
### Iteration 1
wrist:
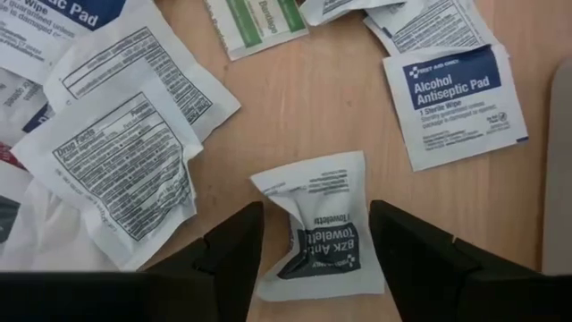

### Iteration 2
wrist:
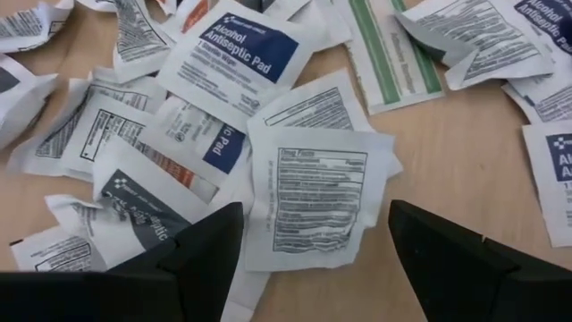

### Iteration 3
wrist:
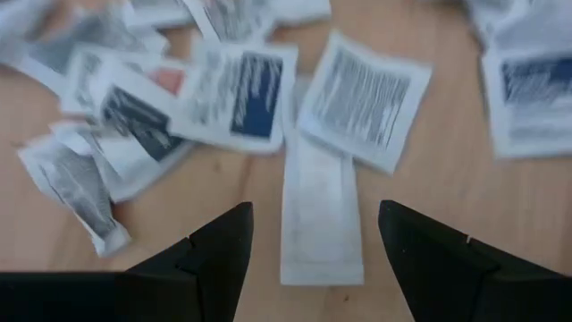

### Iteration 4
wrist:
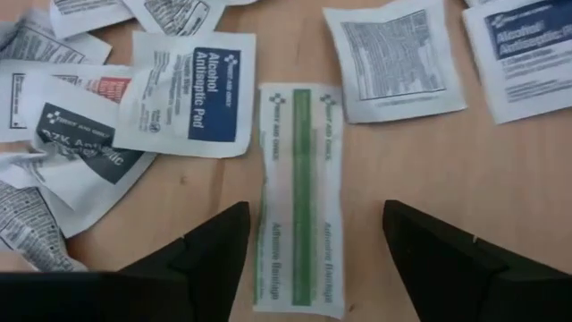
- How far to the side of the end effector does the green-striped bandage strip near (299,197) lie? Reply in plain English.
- The off-center distance of the green-striped bandage strip near (299,197) from the gripper centerline is 6 mm left.
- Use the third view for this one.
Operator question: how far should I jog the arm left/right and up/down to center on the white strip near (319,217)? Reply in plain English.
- The gripper is lined up with the white strip near (319,217) once it moves 3 mm right and 13 mm down.
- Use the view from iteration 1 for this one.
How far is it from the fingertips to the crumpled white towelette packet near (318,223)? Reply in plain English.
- The Euclidean distance from the gripper fingertips to the crumpled white towelette packet near (318,223) is 6 mm.
